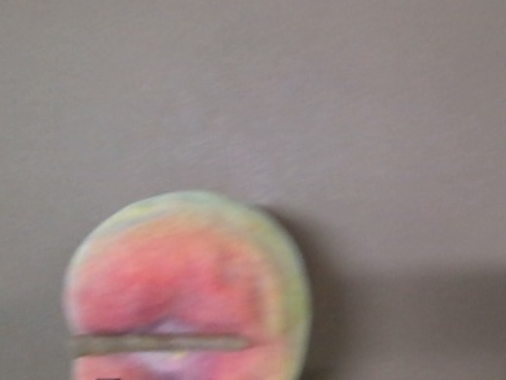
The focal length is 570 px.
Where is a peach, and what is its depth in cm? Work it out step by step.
Location: (185, 316)
Edges: (74, 334), (312, 308)
Apparent size = sqrt((312 - 74)**2 + (334 - 308)**2) = 239 px
Physical size ~ 7.1 cm
Distance from the camera = focal length * physical size / apparent size = 570 * 7.1 / 239 = 16.9 cm
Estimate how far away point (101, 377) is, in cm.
16.4
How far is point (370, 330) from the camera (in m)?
0.22
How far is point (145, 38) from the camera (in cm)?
24.0
